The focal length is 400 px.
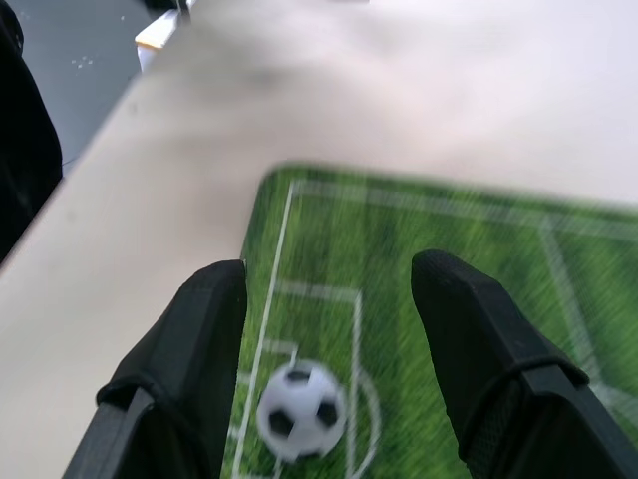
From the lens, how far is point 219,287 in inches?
2.86

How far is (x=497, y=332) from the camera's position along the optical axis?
6.3cm

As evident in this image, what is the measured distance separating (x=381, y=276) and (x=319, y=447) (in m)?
0.068

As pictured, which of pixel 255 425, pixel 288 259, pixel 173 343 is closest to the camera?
pixel 173 343

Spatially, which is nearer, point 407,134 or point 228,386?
point 228,386

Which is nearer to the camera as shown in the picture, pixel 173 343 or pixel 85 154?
pixel 173 343

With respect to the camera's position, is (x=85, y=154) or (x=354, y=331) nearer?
(x=354, y=331)

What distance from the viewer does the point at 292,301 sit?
0.142 meters

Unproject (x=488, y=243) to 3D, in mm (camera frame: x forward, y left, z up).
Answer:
(163, -72, -2)

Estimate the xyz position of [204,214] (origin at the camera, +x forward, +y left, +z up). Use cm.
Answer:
(16.1, 4.5, 1.0)

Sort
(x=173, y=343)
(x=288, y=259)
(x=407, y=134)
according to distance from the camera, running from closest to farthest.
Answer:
(x=173, y=343), (x=288, y=259), (x=407, y=134)

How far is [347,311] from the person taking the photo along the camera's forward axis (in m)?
0.141

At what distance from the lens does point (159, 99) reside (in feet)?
0.678

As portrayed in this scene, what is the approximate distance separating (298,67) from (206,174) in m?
0.099

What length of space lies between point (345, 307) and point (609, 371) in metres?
0.092

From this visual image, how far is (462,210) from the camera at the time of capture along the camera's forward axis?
0.173m

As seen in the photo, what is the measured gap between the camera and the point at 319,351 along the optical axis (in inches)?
5.19

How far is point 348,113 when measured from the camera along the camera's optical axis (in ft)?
0.687

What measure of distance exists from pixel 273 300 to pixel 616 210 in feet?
0.523

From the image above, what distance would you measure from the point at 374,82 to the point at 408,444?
0.621ft

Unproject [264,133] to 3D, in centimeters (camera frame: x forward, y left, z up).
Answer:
(19.5, 2.4, 5.2)

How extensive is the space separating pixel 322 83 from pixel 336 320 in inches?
5.66

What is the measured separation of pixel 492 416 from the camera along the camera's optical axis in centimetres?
6.3
